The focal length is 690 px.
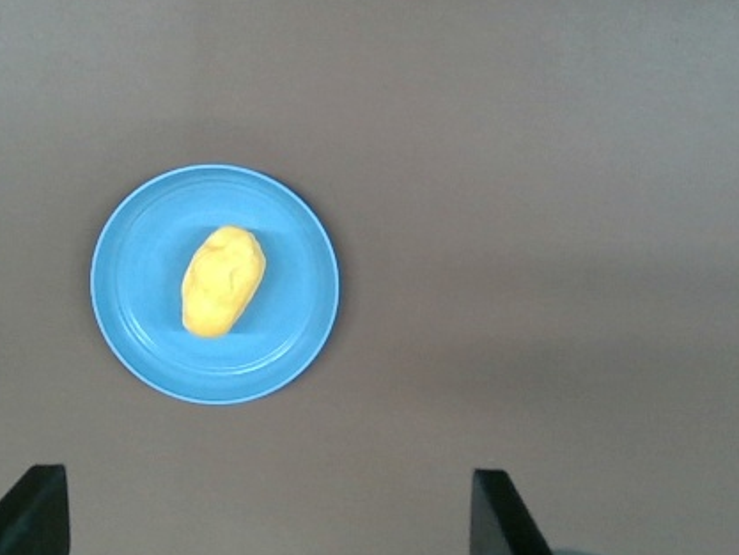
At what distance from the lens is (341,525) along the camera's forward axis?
631 mm

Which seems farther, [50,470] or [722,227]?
[722,227]

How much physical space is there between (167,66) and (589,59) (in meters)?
0.34

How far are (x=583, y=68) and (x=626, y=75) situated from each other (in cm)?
3.6

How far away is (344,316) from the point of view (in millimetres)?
585

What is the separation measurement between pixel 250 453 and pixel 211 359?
0.10 metres

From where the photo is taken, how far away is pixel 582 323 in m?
0.61

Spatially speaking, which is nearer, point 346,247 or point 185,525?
point 346,247

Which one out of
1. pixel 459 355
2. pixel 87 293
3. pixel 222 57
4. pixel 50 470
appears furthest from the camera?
pixel 459 355

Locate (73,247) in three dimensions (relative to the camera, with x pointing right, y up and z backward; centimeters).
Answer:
(-24.6, 2.5, -55.3)

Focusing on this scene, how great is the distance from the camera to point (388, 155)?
21.98 inches

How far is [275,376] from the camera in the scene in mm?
573

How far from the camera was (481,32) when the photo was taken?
54.3 cm

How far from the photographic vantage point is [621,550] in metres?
0.66

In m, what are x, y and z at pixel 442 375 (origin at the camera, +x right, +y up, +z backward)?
(0.062, -0.083, -0.605)

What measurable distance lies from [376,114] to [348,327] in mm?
179

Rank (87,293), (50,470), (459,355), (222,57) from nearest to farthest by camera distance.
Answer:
(50,470) → (222,57) → (87,293) → (459,355)

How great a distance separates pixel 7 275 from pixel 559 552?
1.790 feet

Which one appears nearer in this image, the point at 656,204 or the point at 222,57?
the point at 222,57

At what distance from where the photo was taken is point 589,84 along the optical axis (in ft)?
1.84

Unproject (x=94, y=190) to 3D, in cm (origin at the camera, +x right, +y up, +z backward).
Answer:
(-22.5, 7.1, -54.4)

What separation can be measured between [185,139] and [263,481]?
306 millimetres

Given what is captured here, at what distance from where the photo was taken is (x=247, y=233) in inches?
20.62
